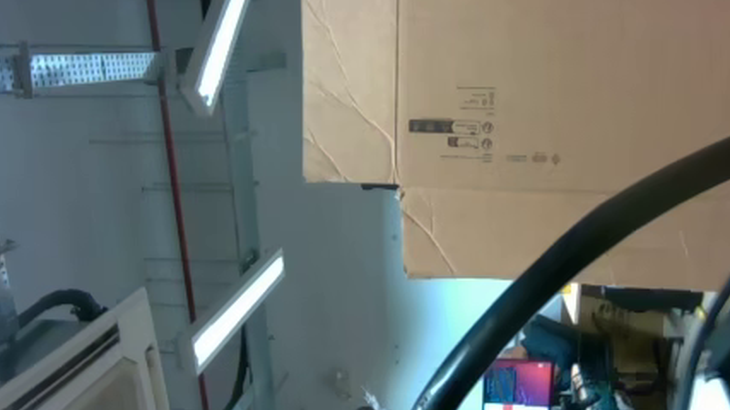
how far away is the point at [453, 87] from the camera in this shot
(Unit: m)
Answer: 0.798
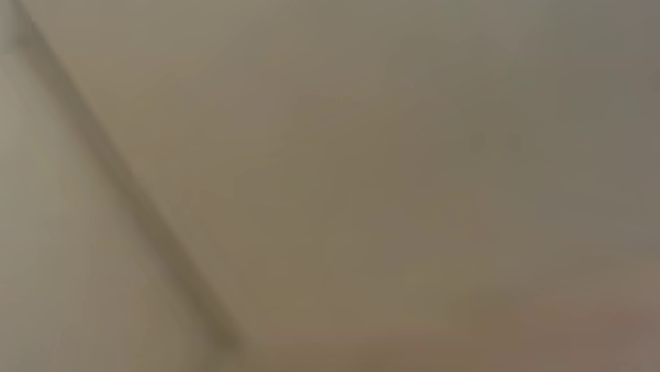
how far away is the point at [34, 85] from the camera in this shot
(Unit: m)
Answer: 1.111
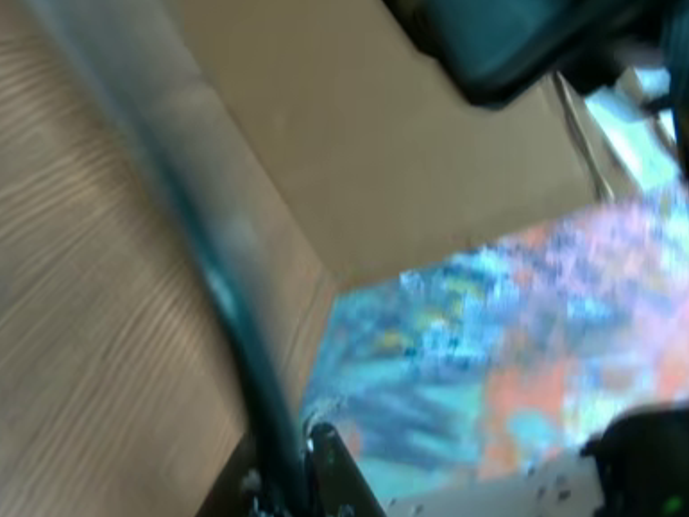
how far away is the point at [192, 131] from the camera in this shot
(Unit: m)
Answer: 0.777
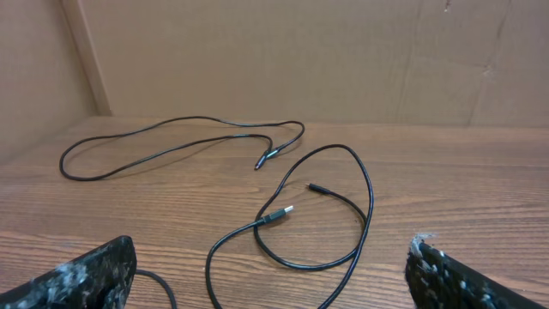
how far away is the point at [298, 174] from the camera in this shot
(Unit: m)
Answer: 0.438
